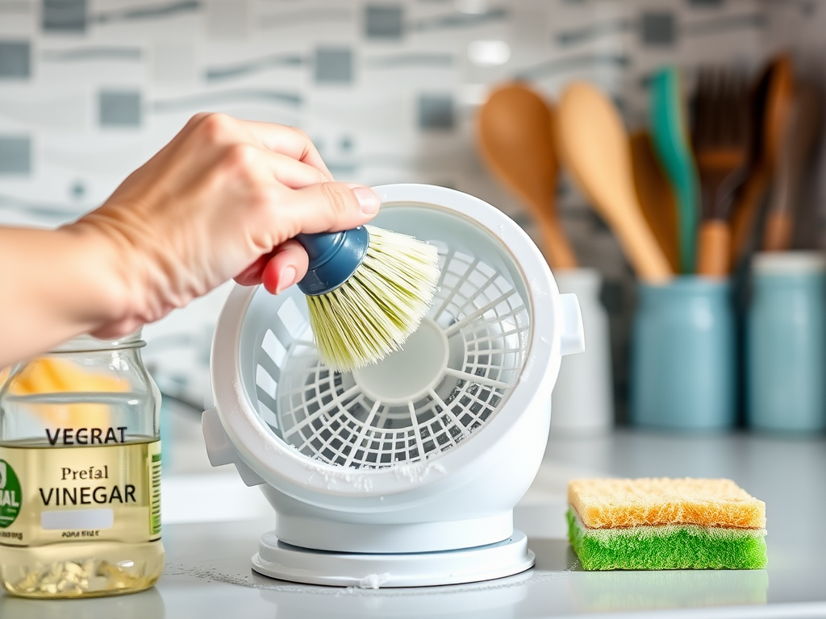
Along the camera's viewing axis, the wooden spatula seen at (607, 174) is 1.3 meters out.
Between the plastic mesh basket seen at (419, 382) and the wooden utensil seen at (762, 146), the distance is 0.6 meters.
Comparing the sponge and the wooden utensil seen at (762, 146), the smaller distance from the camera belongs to the sponge.
